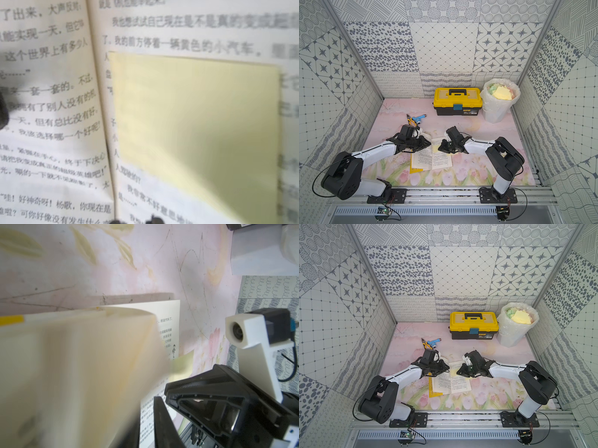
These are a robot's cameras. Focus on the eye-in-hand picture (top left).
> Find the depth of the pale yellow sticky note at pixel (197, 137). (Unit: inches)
4.3 inches
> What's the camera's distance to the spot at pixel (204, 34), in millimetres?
91 millimetres
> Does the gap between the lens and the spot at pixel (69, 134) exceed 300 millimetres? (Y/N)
N
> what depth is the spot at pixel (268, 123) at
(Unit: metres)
0.089 metres
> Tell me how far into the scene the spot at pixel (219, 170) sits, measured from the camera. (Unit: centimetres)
10.9 centimetres
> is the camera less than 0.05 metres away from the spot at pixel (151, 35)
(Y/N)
N
